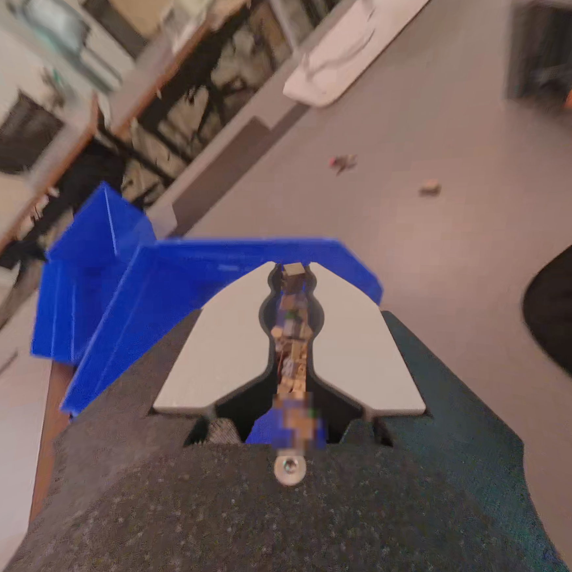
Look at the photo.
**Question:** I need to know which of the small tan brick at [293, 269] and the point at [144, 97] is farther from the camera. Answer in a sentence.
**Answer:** That's the point at [144, 97].

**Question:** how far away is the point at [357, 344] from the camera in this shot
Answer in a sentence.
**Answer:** It's roughly 80mm from the lens.

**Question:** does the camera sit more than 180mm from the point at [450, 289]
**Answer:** yes

